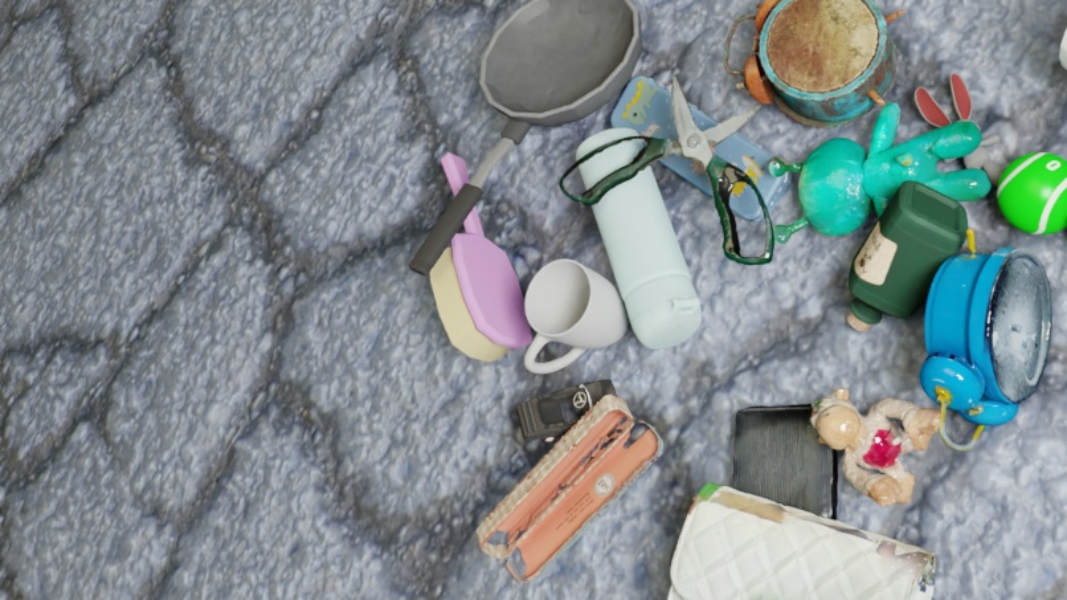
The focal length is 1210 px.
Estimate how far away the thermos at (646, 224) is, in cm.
112.1
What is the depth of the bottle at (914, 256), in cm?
98.4
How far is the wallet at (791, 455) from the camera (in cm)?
100.1
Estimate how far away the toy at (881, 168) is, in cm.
102.5
